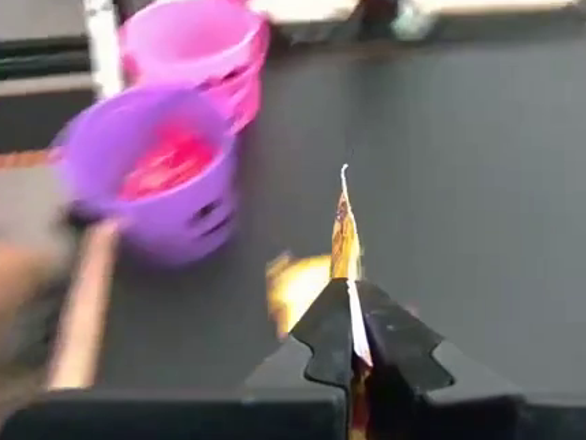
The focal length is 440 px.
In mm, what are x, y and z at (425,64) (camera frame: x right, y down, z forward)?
(185, -216, 606)

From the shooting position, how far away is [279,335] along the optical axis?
0.381 meters

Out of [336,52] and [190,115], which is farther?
[336,52]

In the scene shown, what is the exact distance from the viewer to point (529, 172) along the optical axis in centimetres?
47.4

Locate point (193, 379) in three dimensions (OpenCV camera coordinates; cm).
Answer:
(-8.1, 12.9, 36.3)

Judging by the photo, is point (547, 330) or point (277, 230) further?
point (277, 230)

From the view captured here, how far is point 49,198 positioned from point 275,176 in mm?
249

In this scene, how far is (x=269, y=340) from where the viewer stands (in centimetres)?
37.9

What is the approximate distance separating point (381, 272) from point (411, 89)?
11.19 inches

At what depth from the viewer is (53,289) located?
42.5cm

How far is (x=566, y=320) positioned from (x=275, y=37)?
1.706 ft

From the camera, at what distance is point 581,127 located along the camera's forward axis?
1.681 ft

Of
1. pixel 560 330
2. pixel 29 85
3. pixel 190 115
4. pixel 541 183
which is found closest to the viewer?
pixel 560 330

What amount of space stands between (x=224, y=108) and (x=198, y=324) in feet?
0.797

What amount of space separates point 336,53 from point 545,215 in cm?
36.2

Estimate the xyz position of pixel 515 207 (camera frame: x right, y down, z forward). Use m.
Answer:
(0.231, -0.014, 0.448)

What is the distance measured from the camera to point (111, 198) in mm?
425

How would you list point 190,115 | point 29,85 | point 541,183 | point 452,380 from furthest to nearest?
point 29,85, point 541,183, point 190,115, point 452,380

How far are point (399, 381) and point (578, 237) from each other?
44.5 centimetres

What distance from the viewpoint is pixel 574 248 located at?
41.2 centimetres

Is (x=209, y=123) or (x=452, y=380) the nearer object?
(x=452, y=380)

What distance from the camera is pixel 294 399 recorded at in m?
0.037

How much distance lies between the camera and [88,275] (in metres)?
0.432
